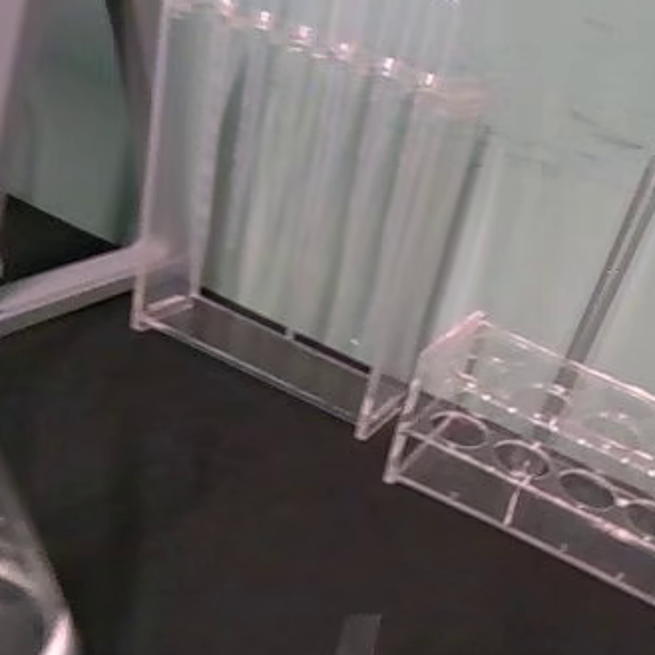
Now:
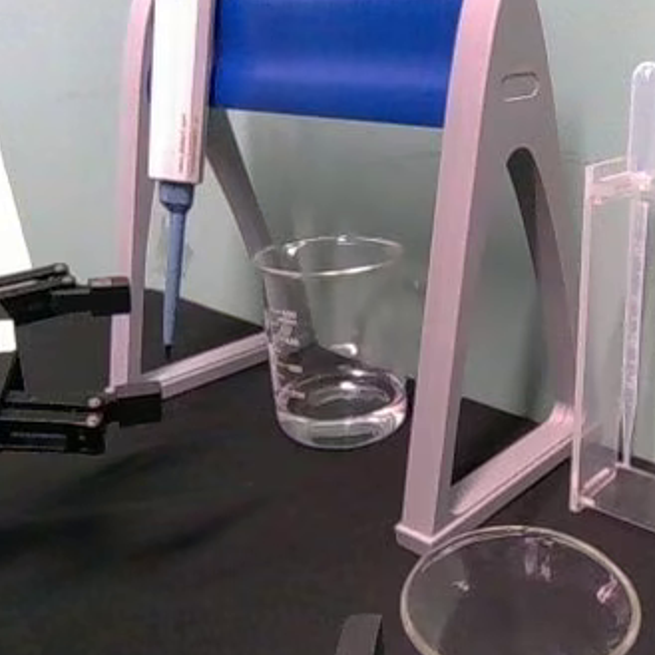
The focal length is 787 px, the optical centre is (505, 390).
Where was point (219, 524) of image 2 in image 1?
out of view
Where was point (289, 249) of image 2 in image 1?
out of view
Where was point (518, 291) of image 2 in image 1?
[116, 110]
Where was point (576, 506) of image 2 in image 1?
[139, 325]
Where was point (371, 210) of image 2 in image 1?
out of view
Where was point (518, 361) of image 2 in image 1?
[112, 185]
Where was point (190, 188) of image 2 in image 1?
out of view
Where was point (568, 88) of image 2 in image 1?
out of view
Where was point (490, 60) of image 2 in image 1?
out of view
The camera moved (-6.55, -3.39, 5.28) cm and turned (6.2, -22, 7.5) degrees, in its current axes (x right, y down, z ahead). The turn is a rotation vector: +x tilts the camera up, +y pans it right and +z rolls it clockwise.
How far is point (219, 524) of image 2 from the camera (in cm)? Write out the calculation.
Same point in image 1: out of view, so can't triangulate
Depth ≈ 41.7 cm
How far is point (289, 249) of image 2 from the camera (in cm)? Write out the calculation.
Same point in image 1: out of view, so can't triangulate
Depth ≈ 51.0 cm
